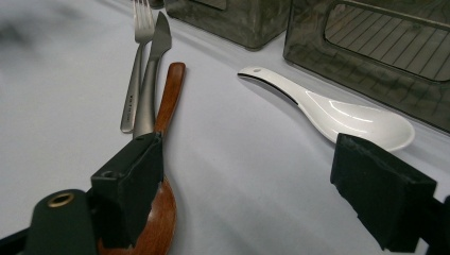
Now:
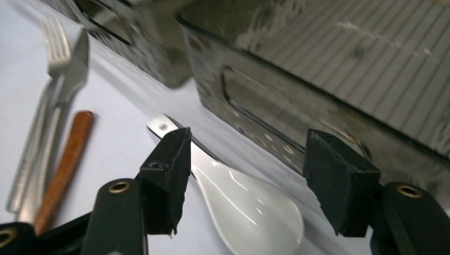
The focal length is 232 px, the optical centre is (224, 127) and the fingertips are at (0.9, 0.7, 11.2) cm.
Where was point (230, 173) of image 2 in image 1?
[330, 102]
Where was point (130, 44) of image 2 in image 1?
[223, 10]
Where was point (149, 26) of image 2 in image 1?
out of view
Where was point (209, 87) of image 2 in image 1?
[305, 33]
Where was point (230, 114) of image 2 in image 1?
[321, 57]
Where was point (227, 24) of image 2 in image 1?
out of view
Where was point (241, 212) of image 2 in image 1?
[346, 128]
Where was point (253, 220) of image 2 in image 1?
[357, 129]
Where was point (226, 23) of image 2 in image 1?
out of view
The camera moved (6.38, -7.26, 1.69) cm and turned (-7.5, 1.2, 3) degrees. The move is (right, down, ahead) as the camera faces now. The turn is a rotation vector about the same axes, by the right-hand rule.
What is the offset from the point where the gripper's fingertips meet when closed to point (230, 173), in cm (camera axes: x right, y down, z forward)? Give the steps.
Match in image 1: (330, 102)
Lens distortion: small
With the camera's turn undone = (330, 102) rotated by (7.5, -1.2, -3) degrees = (324, 66)
Disparity in y = 66 - 173 = -107 px
Pixels from centre = 66 - 127 = -61 px
Depth = (focal length · move down - pixels from centre · move ahead) / disparity = (232 · (-7.26) - (-61) · 1.69) / (-107) = (-1684.32 - (-103.09)) / (-107) = -1581.23 / (-107) = 14.8 cm
Right of the camera = (x - centre x) · depth / focal length = (230 - 224) · 14.8 / 232 = 0.4 cm
Down from the camera = (y - centre y) · depth / focal length = (173 - 127) · 14.8 / 232 = 2.9 cm
From the fingertips = (right, down, depth) - fingertips = (0.4, 2.9, 14.8) - (0.9, 0.7, 11.2) = (-0.5, 2.2, 3.6) cm
If I closed now, would that point be between the fingertips? no
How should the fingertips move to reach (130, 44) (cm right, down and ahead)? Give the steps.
Match in image 1: (223, 10)
Lens distortion: small
With the camera's turn undone = (223, 10) rotated by (7.5, -1.2, -3) degrees = (210, -31)
Disparity in x = 210 - 130 = 80 px
Pixels from centre = 210 - 224 = -14 px
Depth = (focal length · move right - pixels from centre · move ahead) / disparity = (232 · 6.38 - (-14) · 1.69) / 80 = (1480.16 - (-23.66)) / 80 = 1503.82 / 80 = 18.8 cm
Right of the camera ≈ -7.8 cm
Down from the camera ≈ -6.8 cm
From the fingertips = (right, down, depth) - fingertips = (-7.8, -6.8, 18.8) - (0.9, 0.7, 11.2) = (-8.7, -7.5, 7.6) cm
If I closed now, would that point be between the fingertips? no
